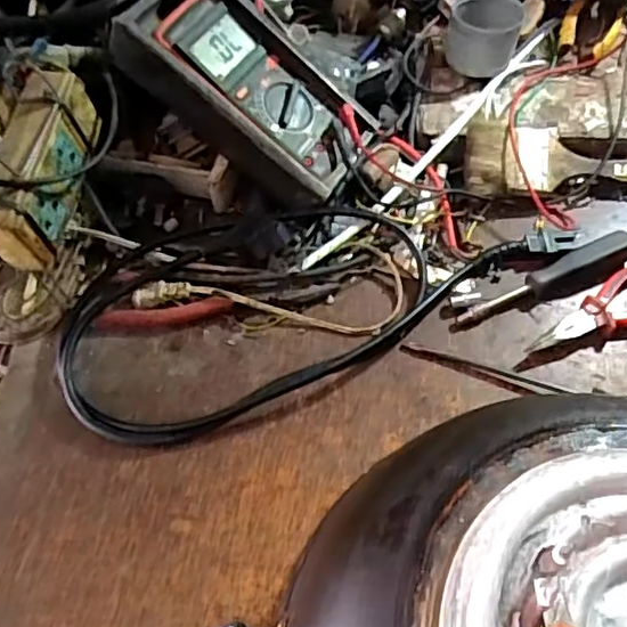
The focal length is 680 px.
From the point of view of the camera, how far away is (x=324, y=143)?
0.603 m

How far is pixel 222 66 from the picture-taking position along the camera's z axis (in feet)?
1.916

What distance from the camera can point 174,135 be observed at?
23.68 inches

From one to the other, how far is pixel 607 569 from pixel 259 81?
0.472 meters

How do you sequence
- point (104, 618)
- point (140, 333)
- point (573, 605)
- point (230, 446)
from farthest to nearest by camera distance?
point (140, 333), point (230, 446), point (104, 618), point (573, 605)

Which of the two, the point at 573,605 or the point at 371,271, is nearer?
the point at 573,605

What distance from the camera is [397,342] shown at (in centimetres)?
53.8

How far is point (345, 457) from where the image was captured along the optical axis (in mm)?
481

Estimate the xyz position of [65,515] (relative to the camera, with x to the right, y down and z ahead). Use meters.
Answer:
(-0.175, 0.144, 0.477)

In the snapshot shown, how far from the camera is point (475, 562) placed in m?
0.305

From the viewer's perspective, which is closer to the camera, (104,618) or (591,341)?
(104,618)

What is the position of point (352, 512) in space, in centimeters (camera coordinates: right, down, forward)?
(2.3, 11.4, 37.7)

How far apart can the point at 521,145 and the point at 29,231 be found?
15.98 inches

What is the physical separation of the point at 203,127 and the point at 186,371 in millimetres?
204

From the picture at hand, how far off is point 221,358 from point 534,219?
0.994 feet

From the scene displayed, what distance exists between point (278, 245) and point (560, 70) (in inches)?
13.38

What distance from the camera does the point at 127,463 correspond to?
0.490m

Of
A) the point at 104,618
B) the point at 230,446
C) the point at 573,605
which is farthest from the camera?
the point at 230,446

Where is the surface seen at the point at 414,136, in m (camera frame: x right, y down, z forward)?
(0.094, -0.162, 0.636)

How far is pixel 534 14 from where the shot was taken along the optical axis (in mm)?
676

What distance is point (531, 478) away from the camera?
330 mm

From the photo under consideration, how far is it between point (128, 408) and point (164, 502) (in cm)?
8.2

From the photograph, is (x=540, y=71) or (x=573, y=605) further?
(x=540, y=71)
